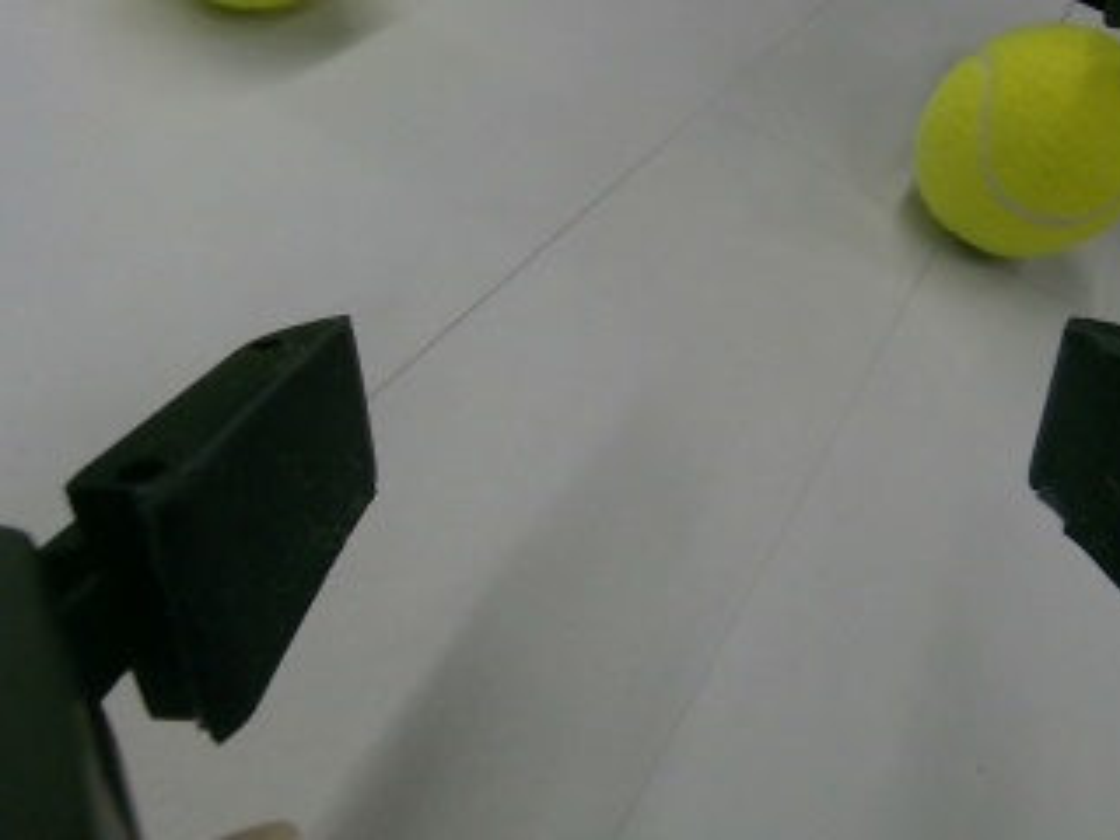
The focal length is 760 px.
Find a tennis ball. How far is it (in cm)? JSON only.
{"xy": [1044, 113], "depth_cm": 20.4}
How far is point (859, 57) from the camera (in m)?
0.32
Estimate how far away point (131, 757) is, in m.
0.12
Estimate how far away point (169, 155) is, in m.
0.19
